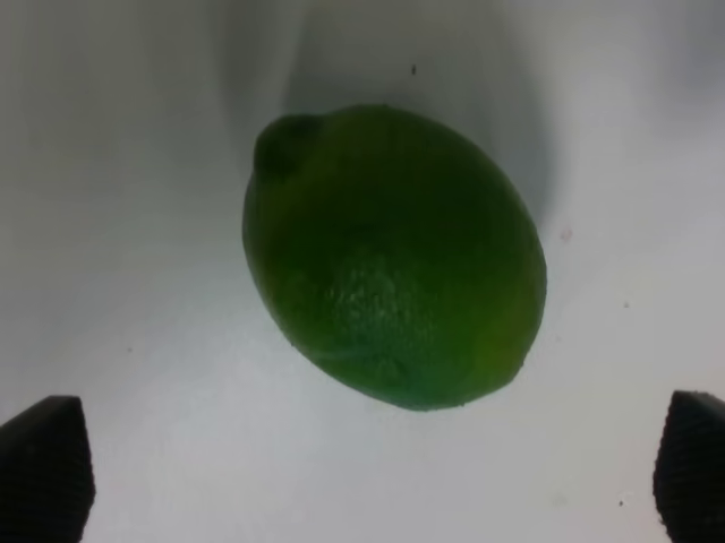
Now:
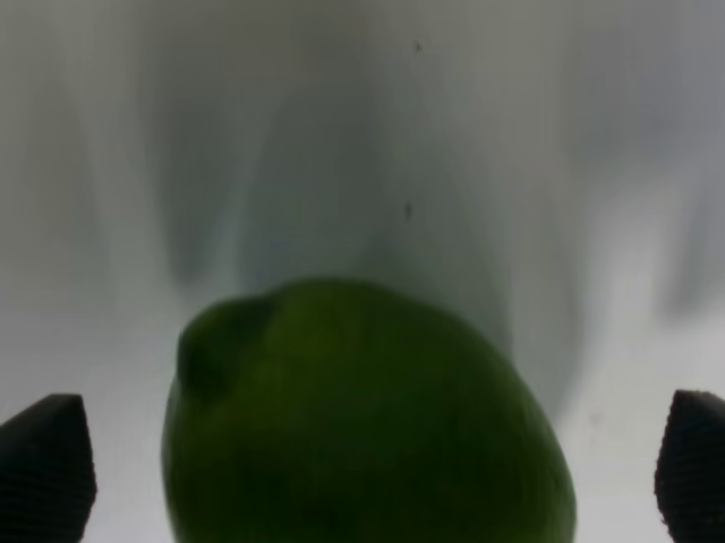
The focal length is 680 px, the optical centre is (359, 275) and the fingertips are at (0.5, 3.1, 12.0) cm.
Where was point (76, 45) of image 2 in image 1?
out of view
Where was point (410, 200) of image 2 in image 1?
[416, 63]
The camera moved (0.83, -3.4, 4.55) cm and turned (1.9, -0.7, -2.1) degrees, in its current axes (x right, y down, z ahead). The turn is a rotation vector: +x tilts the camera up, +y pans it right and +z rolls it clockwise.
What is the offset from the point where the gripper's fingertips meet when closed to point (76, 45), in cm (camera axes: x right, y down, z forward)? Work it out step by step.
Match in image 1: out of view, so can't triangulate
Estimated depth ≈ 13.1 cm
Right of the camera = (x - centre x) × depth / focal length = (76 - 359) × 13.1 / 680 = -5.5 cm
Down from the camera = (y - centre y) × depth / focal length = (45 - 275) × 13.1 / 680 = -4.4 cm
From the fingertips = (right, down, depth) - fingertips = (-5.5, -4.4, 13.1) - (0.5, 3.1, 12.0) = (-6.0, -7.5, 1.1) cm
Would the fingertips close on that exact spot? no
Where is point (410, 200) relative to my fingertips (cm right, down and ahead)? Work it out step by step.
Match in image 1: (416, 63)
Lens distortion: small
With the camera's turn undone = (416, 63) rotated by (-1.9, 0.7, 2.1) degrees = (431, 90)
Disparity in y = 90 - 200 = -110 px
Pixels from centre = 90 - 275 = -185 px
Depth = (focal length × move down - pixels from centre × move ahead) / disparity = (680 × (-3.4) - (-185) × 4.55) / (-110) = (-2312 - (-841.75)) / (-110) = -1470.25 / (-110) = 13.4 cm
Right of the camera = (x - centre x) × depth / focal length = (410 - 359) × 13.4 / 680 = 1.0 cm
Down from the camera = (y - centre y) × depth / focal length = (200 - 275) × 13.4 / 680 = -1.5 cm
From the fingertips = (right, down, depth) - fingertips = (1.0, -1.5, 13.4) - (0.5, 3.1, 12.0) = (0.5, -4.6, 1.4) cm
Would the fingertips close on that exact spot? no
